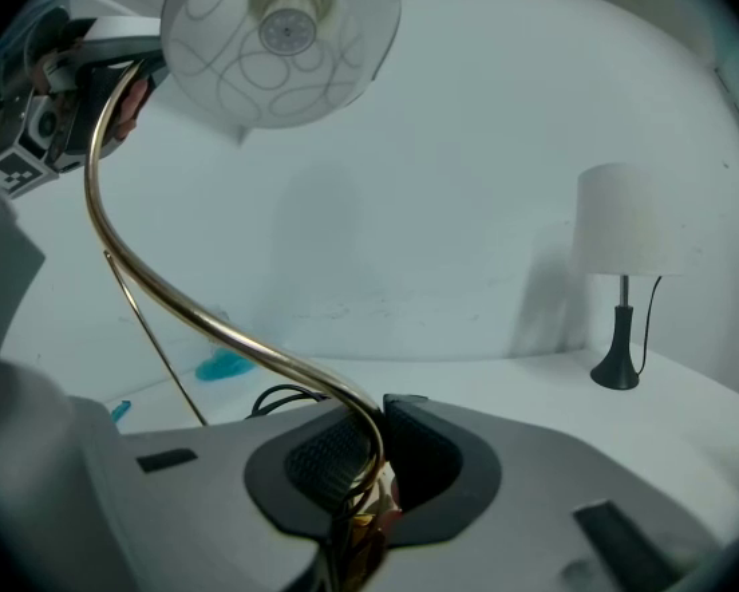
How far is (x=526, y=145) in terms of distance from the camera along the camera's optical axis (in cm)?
33.6

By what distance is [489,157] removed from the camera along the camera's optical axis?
37.2cm

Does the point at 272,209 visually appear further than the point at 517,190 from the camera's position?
Yes

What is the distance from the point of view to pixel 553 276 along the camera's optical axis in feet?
1.17

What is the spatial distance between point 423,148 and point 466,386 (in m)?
0.54

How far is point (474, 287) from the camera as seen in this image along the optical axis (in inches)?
16.60

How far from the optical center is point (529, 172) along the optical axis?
13.59 inches

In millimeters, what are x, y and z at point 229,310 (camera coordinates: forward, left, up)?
(618, 480, -49)

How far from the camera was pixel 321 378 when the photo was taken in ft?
0.27

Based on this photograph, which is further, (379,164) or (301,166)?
(301,166)

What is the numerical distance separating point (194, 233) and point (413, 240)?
2.149ft

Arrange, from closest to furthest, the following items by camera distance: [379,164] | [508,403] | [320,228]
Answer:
[508,403] < [379,164] < [320,228]

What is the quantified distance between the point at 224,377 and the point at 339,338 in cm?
33.1

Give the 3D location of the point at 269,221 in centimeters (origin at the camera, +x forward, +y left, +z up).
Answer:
(59.3, 32.2, 23.8)

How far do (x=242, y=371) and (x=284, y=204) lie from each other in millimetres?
502

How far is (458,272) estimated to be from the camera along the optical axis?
430mm

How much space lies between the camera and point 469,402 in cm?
28.7

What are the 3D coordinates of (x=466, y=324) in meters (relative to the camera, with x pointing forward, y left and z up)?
(0.435, -0.224, -0.067)

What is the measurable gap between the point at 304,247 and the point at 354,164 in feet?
0.88

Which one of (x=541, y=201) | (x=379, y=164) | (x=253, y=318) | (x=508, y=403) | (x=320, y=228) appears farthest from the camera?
(x=253, y=318)

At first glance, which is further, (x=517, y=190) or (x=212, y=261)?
(x=212, y=261)

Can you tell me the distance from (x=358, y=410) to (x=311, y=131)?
0.73 meters

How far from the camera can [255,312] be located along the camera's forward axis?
65.4 centimetres
